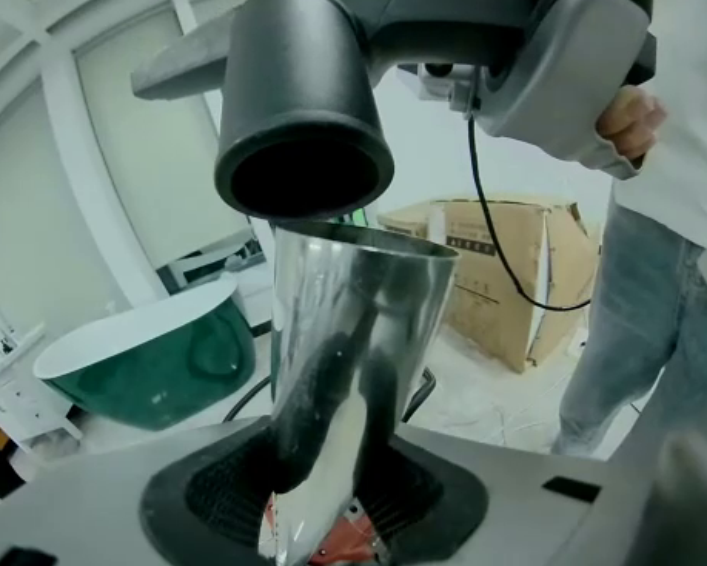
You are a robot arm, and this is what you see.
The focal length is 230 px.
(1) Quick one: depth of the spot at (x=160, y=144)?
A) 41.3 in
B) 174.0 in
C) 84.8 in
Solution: A
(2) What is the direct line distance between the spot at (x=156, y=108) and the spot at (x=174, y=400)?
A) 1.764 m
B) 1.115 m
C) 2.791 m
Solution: A
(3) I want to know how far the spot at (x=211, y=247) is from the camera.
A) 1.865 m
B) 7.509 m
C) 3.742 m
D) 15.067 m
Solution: A
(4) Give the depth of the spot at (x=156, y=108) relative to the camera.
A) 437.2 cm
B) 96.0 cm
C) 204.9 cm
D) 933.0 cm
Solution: B
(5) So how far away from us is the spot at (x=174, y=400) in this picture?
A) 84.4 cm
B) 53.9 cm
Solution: A
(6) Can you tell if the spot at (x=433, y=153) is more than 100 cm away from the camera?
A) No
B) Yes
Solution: B
